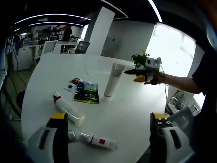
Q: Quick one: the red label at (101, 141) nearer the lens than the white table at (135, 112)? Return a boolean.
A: True
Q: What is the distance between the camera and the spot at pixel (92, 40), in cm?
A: The depth is 241.9 cm.
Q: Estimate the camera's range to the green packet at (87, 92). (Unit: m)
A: I'd estimate 0.344 m.
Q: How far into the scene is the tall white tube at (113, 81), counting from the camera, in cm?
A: The tall white tube at (113, 81) sits about 28.7 cm away.
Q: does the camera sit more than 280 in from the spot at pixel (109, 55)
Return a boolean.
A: False
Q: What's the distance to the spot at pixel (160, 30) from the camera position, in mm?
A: Looks like 1597 mm.
